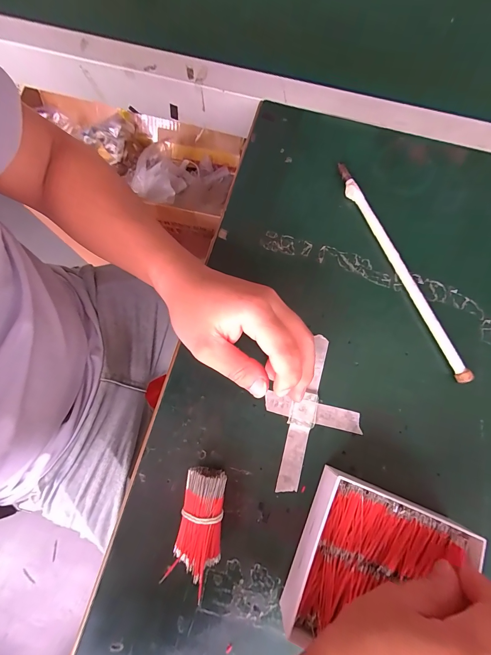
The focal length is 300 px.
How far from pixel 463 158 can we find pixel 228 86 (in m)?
0.272

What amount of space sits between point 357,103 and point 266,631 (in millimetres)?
517

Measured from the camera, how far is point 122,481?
40.1 cm

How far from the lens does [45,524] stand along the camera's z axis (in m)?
0.957

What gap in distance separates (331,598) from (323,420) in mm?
126

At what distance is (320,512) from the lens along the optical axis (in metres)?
0.234

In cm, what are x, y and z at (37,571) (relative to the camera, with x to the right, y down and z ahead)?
(-62.6, 73.5, 91.3)

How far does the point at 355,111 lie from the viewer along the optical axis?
1.129 ft

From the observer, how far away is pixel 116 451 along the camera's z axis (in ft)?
1.347

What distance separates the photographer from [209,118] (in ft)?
1.284

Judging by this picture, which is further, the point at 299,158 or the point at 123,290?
the point at 123,290

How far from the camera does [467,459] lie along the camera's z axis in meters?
0.266

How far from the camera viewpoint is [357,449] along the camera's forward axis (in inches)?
10.54

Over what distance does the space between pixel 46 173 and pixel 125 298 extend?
17.9 cm

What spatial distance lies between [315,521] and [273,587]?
2.68 inches

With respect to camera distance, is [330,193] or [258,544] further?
[330,193]

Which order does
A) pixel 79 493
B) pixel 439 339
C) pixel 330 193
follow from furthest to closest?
pixel 79 493 → pixel 330 193 → pixel 439 339

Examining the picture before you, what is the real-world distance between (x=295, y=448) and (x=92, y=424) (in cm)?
27.5

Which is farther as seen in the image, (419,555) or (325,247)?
(325,247)

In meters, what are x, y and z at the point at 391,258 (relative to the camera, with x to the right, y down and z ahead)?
(0.146, -0.068, 0.302)

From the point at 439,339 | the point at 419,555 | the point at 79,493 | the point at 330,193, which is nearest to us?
the point at 419,555

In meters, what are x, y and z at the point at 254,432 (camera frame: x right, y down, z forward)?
(0.008, 0.093, 0.270)

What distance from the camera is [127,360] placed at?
42.8 cm
